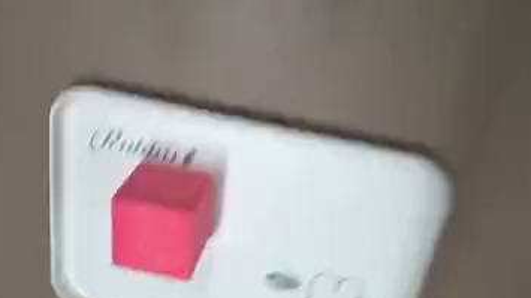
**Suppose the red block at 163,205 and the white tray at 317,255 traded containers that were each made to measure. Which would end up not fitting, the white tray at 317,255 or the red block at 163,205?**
the white tray

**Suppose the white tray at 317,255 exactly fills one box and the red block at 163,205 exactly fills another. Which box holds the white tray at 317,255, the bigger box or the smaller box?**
the bigger box

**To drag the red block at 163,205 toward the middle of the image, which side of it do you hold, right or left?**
right

